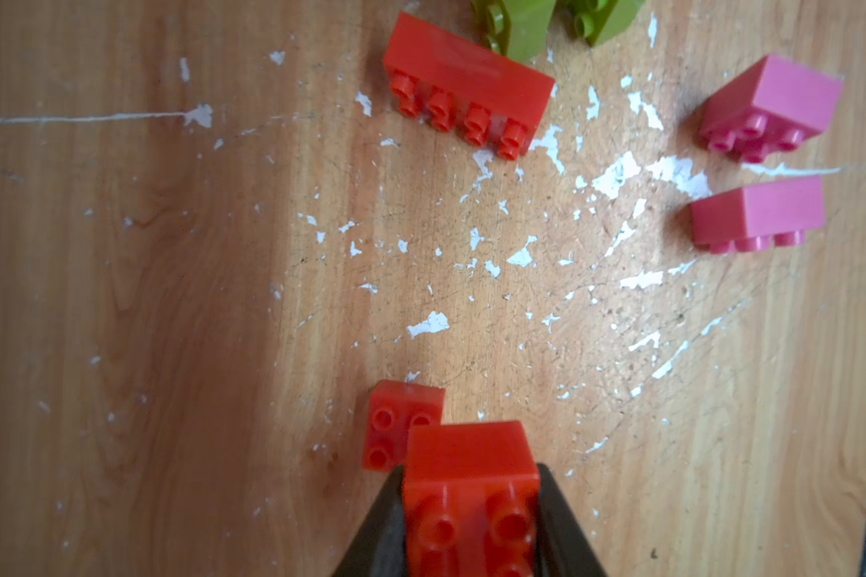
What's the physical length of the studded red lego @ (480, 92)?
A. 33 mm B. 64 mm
B.
